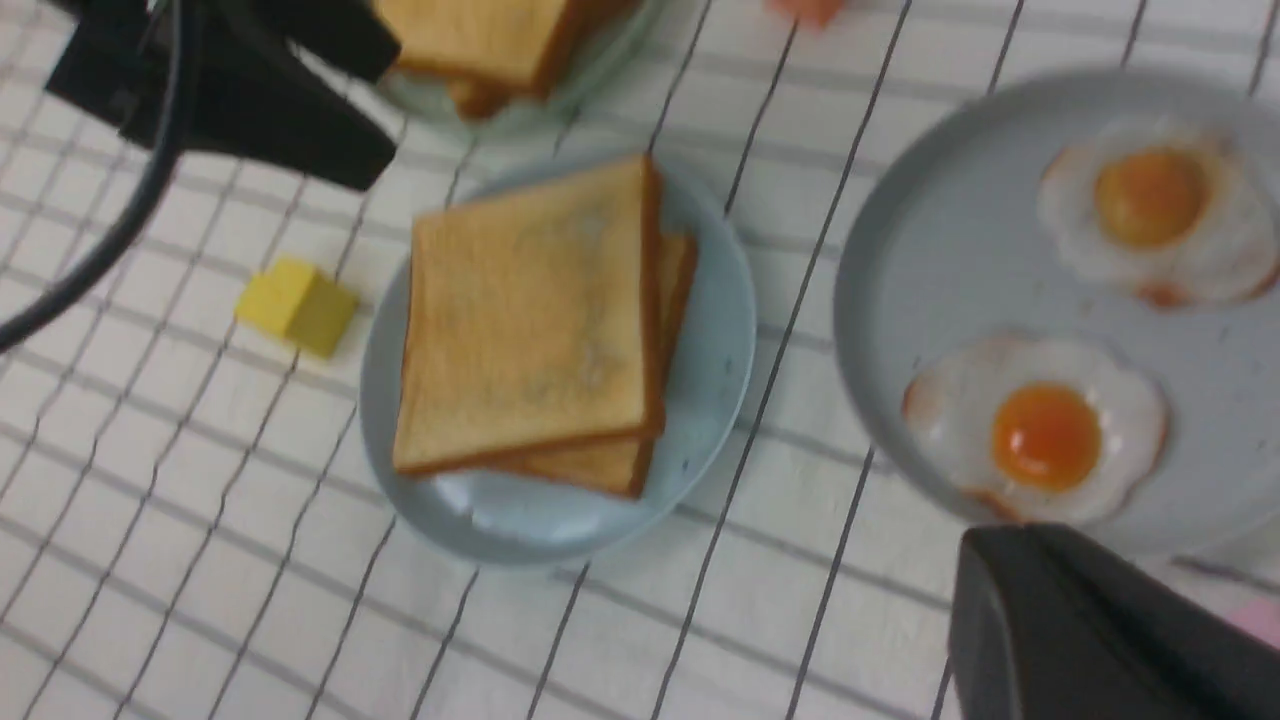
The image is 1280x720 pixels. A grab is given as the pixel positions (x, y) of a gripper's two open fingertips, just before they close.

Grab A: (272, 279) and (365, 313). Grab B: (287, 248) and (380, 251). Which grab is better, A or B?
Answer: A

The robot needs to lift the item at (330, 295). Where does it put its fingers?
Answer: [[283, 372], [332, 261]]

